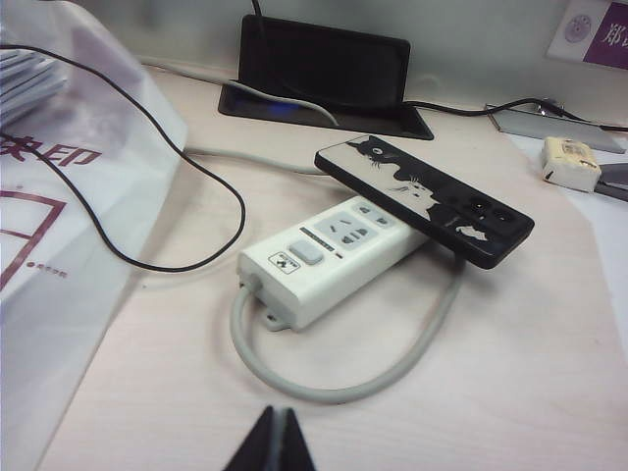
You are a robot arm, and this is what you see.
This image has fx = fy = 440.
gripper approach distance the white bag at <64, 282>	14cm
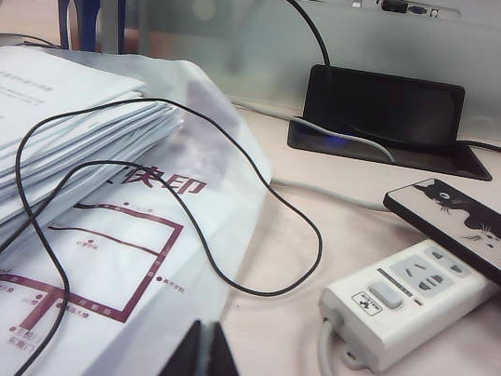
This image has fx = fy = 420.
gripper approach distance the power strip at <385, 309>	13cm
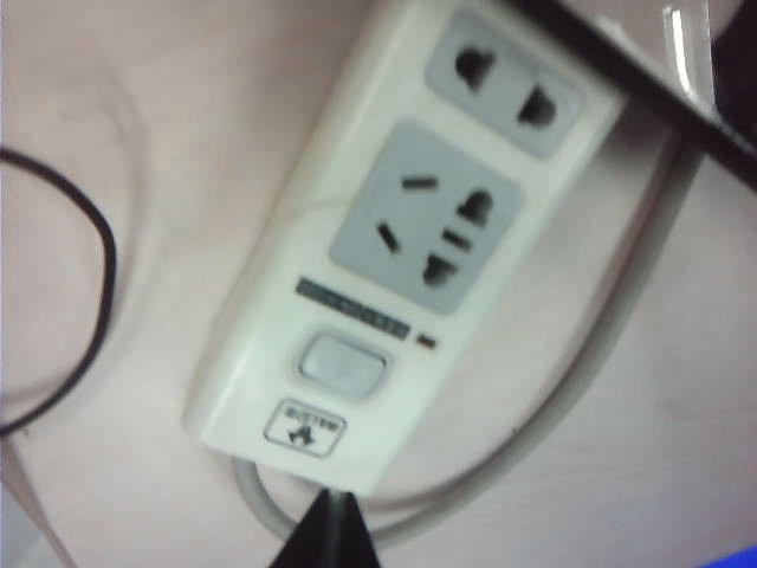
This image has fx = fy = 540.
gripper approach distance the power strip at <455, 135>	5cm
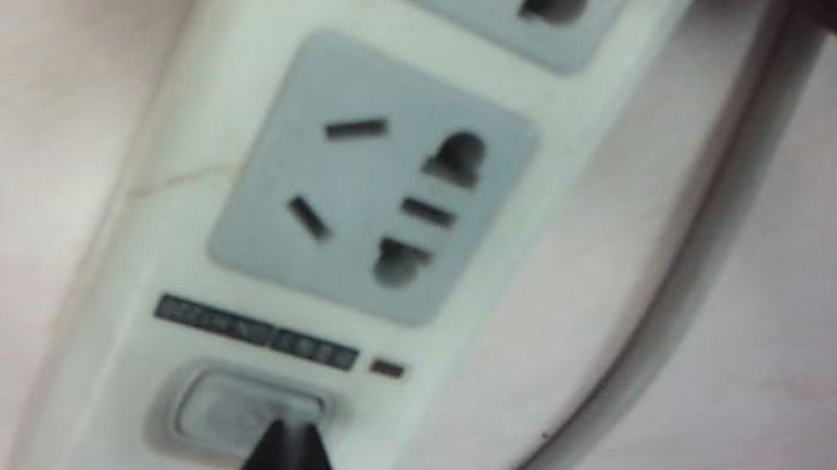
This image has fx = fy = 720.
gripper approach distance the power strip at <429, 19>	2cm
